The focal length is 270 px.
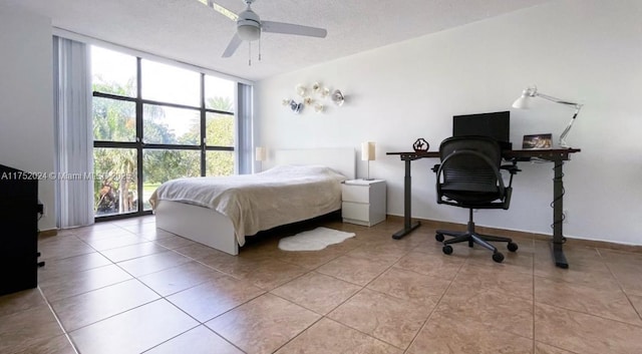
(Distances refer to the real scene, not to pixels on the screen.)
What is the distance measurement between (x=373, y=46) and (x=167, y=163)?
12.3 feet

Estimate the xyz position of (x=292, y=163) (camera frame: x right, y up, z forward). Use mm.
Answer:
(-517, 236, 4891)

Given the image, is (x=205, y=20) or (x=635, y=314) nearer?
(x=635, y=314)

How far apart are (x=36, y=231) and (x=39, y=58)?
2510 millimetres

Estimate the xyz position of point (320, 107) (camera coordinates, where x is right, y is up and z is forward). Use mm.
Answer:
(-8, 1161, 4535)

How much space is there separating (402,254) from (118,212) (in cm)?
411

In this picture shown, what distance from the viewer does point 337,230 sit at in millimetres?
3373

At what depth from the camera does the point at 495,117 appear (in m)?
2.92

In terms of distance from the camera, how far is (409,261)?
2318mm

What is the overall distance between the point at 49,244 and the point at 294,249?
2.54m

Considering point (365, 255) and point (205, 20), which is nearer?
point (365, 255)

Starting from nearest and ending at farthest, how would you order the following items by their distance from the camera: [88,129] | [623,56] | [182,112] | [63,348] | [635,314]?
1. [63,348]
2. [635,314]
3. [623,56]
4. [88,129]
5. [182,112]

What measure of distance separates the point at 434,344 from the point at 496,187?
1628 millimetres

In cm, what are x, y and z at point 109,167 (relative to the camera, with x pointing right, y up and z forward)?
(-307, 13, 394)

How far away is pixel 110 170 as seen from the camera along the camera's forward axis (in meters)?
3.95

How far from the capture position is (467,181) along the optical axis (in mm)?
2455

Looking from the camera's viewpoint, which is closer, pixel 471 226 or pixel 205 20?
pixel 471 226

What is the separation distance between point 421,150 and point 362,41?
67.1 inches

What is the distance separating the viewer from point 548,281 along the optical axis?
191 centimetres

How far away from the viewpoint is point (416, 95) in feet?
11.8

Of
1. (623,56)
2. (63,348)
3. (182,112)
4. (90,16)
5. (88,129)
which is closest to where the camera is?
(63,348)

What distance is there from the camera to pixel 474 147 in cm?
233

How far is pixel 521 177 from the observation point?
117 inches
